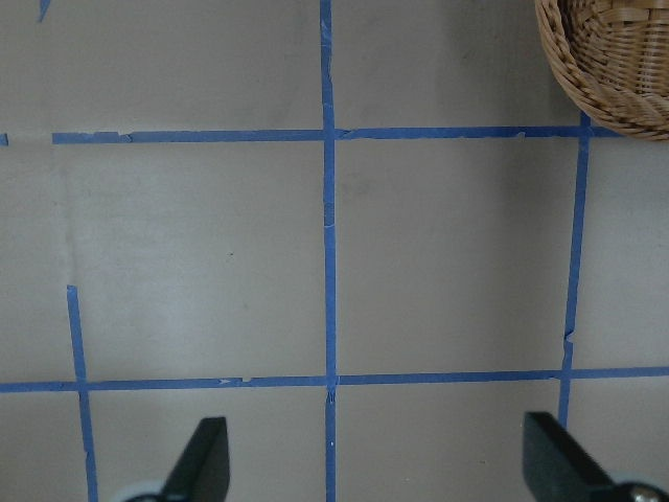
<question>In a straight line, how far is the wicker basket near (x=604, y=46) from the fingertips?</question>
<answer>41.8 cm</answer>
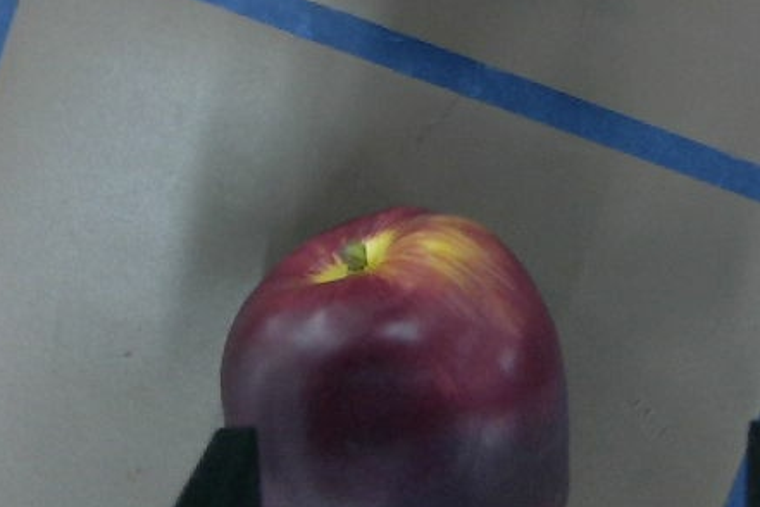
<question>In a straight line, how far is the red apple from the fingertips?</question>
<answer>2.6 cm</answer>
